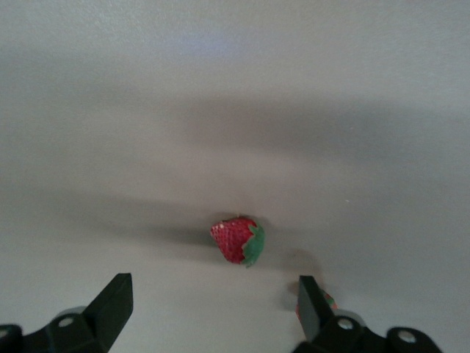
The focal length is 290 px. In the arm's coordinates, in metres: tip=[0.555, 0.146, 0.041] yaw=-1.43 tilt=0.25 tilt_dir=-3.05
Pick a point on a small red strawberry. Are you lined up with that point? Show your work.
Small red strawberry: at (239, 237)
Going straight down, the gripper lands at: (220, 249)
Gap right in the picture ~ 0.012 m
Gap up in the picture ~ 0.009 m
Picture right, in the arm's axes = (cos(yaw), sin(yaw)) = (cos(-1.43), sin(-1.43)) = (0.140, -0.990)
Picture up, in the arm's axes = (-sin(yaw), cos(yaw)) = (0.990, 0.140)
Move = gap right * picture right + gap up * picture up = 0.012 * (0.140, -0.990) + 0.009 * (0.990, 0.140) = (0.011, -0.011) m
New position = tip + move = (0.555, 0.146) + (0.011, -0.011) = (0.566, 0.135) m
Length of the move = sqrt(0.011**2 + (-0.011)**2) = 0.016 m
Lined up (within 0.02 m)? 0.016 < 0.02, so yes
